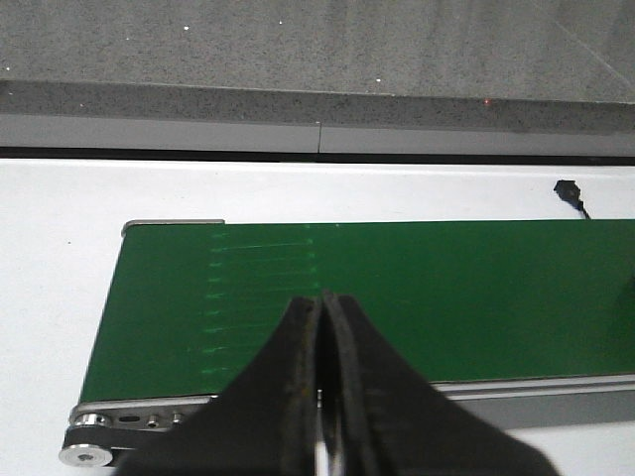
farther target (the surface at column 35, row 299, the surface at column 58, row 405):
The surface at column 35, row 299
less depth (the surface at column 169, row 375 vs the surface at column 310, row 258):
The surface at column 169, row 375
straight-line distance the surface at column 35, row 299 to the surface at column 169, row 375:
19 cm
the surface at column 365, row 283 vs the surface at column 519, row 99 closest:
The surface at column 365, row 283
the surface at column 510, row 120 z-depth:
57 cm
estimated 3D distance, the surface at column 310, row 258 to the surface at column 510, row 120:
33 cm
